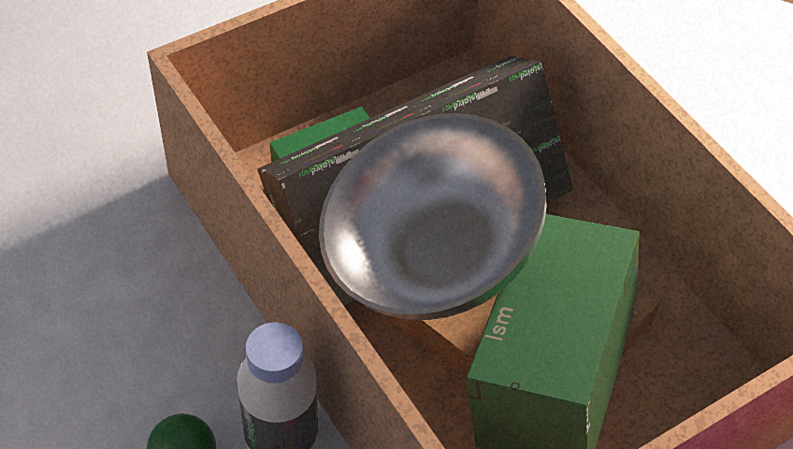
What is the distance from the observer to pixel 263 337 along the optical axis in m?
0.66

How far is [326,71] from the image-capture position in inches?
33.91

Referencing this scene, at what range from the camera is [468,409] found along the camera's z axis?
0.76m

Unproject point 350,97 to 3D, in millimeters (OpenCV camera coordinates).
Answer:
(-34, -92, 898)

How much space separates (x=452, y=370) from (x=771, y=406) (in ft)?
0.65

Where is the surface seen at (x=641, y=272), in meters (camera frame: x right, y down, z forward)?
(0.163, 0.032, 0.821)

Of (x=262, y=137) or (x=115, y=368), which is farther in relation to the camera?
(x=262, y=137)

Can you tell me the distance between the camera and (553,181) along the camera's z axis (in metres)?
0.82

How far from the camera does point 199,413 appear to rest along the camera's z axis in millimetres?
750

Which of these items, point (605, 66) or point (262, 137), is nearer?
point (605, 66)

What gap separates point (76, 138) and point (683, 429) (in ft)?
1.57

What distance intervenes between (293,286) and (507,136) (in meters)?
0.15

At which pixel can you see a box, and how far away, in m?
(555, 340), 0.664 m

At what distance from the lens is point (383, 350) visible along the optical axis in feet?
2.55

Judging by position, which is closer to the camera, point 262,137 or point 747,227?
point 747,227

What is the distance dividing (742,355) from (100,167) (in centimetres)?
45.1

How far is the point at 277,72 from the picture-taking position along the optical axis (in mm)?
833

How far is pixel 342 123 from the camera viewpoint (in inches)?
32.72
